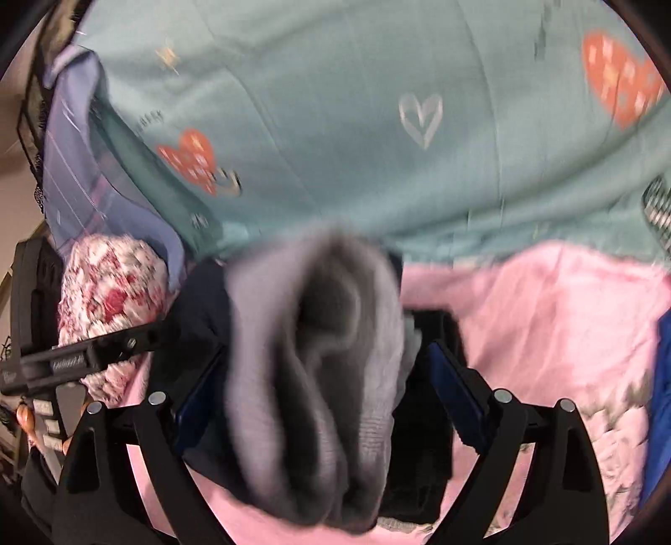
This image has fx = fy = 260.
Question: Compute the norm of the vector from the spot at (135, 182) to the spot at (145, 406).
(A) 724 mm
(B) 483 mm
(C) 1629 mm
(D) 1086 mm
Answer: (B)

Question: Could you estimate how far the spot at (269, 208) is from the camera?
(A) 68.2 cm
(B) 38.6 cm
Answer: (B)

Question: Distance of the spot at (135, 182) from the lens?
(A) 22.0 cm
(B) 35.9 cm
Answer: (B)

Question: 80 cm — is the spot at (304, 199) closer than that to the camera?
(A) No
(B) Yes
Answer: (B)

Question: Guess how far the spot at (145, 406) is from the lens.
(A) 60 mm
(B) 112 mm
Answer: (A)

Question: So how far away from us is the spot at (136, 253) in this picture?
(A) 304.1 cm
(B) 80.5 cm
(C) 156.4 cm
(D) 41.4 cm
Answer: (D)

